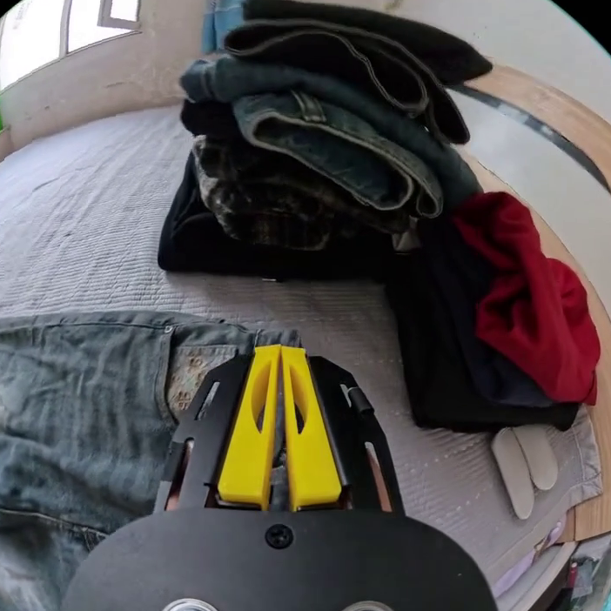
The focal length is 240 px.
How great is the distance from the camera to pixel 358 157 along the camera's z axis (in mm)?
158

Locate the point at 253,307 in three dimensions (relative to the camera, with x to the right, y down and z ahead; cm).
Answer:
(-6.4, 0.2, 29.8)

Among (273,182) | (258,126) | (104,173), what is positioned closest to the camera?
(258,126)

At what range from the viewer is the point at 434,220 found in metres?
0.281

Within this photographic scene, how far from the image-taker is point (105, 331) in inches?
8.32

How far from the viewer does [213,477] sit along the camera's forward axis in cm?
5.2

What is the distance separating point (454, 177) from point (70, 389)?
0.433 meters

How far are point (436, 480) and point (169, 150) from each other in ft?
3.105

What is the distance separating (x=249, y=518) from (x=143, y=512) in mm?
188

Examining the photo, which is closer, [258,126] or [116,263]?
[258,126]

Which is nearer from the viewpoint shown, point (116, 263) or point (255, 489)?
point (255, 489)

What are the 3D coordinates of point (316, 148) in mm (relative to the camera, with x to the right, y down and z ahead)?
(8, -102, 143)

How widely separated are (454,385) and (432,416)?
0.046 meters

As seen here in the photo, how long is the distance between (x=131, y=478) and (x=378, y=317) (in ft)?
1.115

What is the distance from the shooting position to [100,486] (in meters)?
0.119

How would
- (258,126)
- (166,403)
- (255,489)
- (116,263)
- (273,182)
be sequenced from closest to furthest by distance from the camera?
(255,489) < (258,126) < (166,403) < (273,182) < (116,263)

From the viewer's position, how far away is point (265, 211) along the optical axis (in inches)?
10.09

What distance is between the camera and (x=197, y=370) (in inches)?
7.94

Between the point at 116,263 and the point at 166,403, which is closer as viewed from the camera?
the point at 166,403

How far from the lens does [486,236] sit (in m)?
0.192

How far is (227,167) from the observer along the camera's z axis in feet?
0.688

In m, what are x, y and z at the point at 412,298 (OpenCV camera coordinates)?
(0.135, -0.013, 0.297)

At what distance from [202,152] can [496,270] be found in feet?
0.939
